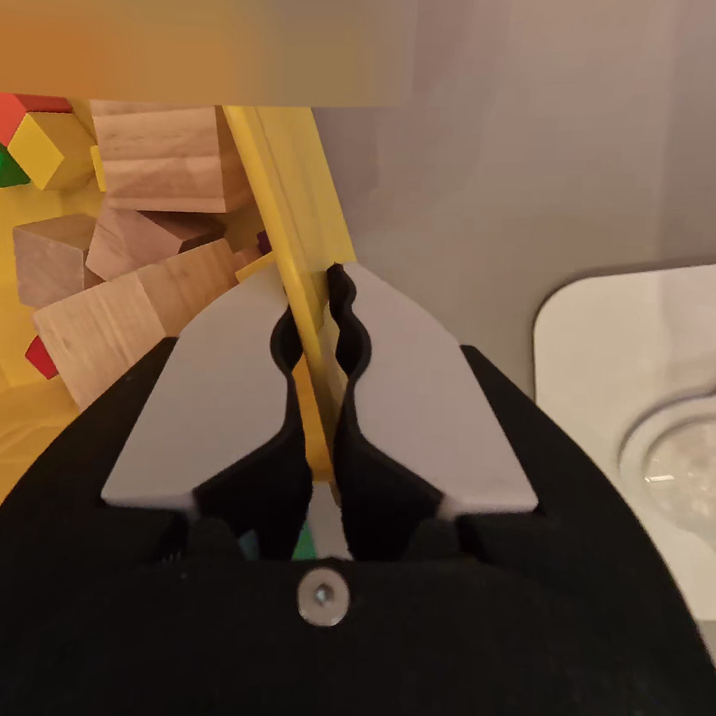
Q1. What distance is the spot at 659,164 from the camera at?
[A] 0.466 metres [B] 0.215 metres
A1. B

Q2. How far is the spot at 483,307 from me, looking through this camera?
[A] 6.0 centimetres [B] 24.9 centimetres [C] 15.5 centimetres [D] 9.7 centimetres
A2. B

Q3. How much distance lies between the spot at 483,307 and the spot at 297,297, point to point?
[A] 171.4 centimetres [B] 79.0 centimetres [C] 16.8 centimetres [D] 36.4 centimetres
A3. C

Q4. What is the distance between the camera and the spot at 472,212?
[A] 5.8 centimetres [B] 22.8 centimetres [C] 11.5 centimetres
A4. B

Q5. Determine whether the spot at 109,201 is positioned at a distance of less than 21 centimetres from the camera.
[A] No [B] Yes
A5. B

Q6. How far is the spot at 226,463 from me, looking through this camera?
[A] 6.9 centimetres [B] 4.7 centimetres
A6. A

